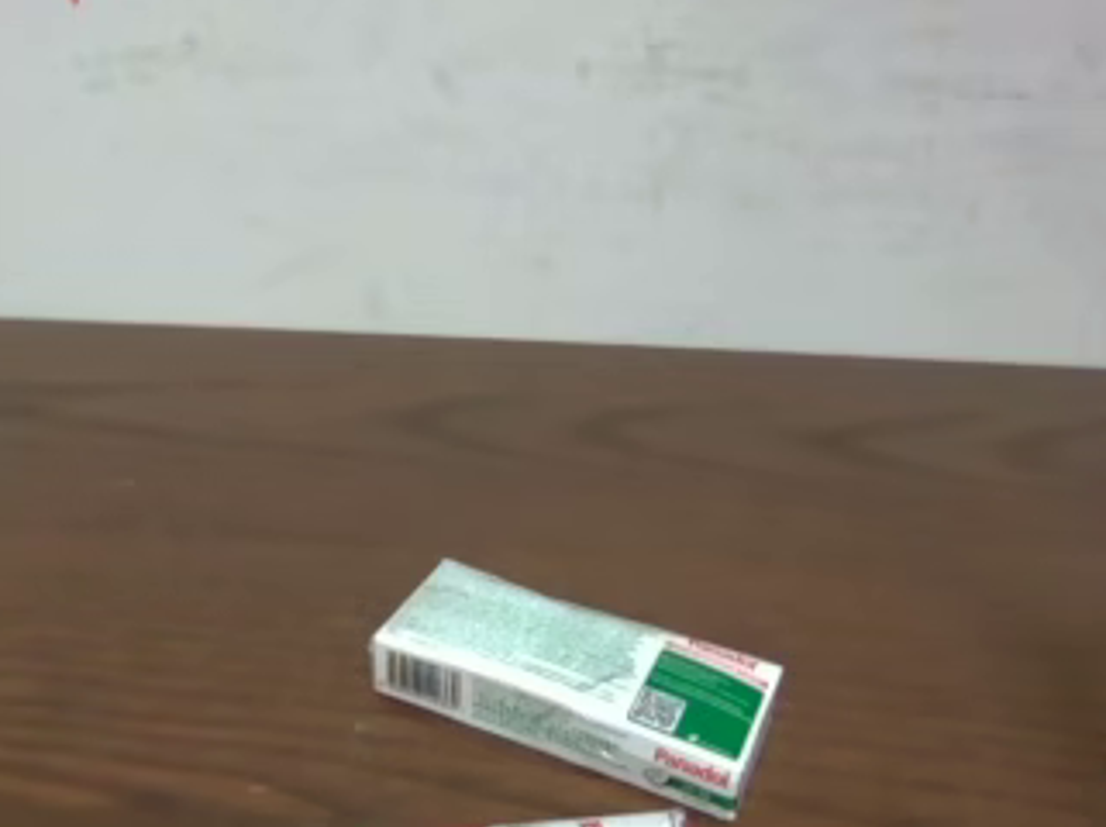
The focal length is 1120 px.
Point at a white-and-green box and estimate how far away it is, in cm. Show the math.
Position in the image: (590, 687)
Edges: (390, 621), (760, 744)
Size in the image = sqrt((760 - 390)^2 + (744 - 621)^2) = 390 px
Actual size ≈ 11.7 cm
Distance from the camera = focal length * actual size / size in the image = 1120 * 11.7 / 390 = 33.6 cm
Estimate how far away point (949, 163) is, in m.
0.546
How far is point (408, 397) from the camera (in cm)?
55.2
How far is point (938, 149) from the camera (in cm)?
54.2
